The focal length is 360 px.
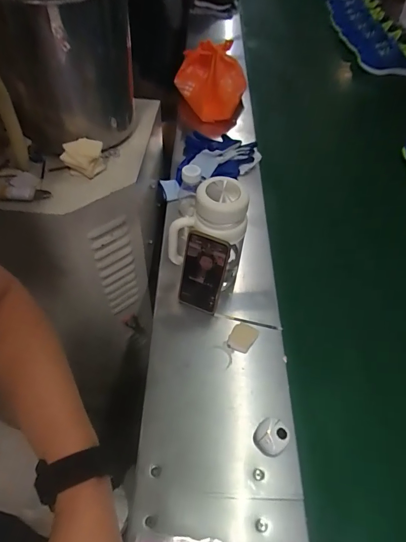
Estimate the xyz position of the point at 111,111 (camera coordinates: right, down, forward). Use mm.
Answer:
(-191, -333, 745)

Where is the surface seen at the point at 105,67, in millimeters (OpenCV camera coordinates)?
(-193, -400, 706)

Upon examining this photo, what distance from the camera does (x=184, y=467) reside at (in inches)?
20.71

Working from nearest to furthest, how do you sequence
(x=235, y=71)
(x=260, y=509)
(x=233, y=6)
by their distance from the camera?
(x=260, y=509) → (x=235, y=71) → (x=233, y=6)

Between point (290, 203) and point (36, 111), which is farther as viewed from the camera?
point (290, 203)

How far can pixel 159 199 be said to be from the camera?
93.8 centimetres

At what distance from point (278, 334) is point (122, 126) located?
528 mm

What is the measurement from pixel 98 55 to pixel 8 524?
29.08 inches

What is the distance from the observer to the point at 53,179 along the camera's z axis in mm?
644

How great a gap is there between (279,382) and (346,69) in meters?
1.367

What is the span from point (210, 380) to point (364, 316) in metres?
0.330

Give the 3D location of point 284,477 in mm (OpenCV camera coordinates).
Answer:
(119, 299, 519)

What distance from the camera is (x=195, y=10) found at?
2.138 m

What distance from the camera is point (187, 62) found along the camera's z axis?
1.201 meters

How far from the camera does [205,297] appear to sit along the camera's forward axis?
66.9 centimetres

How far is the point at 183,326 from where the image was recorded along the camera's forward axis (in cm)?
67.9

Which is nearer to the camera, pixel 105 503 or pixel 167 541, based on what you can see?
pixel 105 503

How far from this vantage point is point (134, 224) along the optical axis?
700 mm

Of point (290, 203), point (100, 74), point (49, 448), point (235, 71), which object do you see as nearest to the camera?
point (49, 448)

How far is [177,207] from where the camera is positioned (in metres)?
0.864

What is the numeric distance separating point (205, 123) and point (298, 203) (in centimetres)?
45.5

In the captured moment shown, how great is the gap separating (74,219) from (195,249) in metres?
0.212

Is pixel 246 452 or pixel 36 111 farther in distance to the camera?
pixel 36 111
